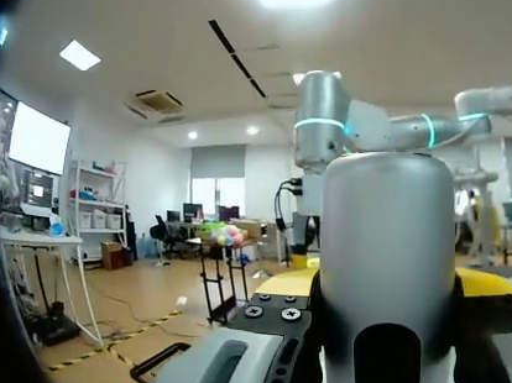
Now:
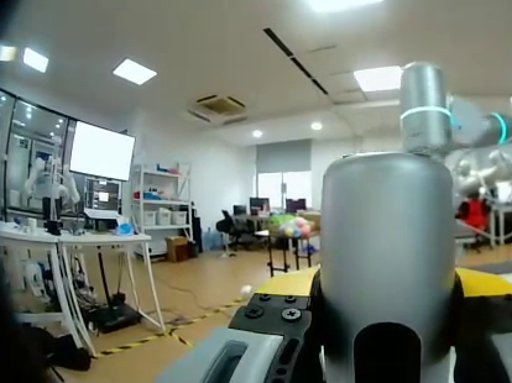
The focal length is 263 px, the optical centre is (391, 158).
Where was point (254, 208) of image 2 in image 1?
[187, 214]
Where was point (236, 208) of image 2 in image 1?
[170, 213]
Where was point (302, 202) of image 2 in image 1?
[235, 209]
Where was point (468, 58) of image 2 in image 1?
[411, 68]
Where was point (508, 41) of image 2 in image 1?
[454, 53]
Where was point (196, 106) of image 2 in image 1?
[133, 101]
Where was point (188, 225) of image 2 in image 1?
[122, 230]
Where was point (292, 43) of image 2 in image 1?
[235, 39]
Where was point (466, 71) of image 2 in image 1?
[408, 81]
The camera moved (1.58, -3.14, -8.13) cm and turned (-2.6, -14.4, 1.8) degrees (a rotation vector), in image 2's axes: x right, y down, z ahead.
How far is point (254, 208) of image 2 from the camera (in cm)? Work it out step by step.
In image 1: (187, 214)
Lens distortion: too large to triangulate
Estimated depth ≈ 502.4 cm
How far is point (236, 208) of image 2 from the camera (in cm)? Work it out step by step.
In image 1: (170, 213)
Lens distortion: too large to triangulate
Estimated depth ≈ 479.1 cm
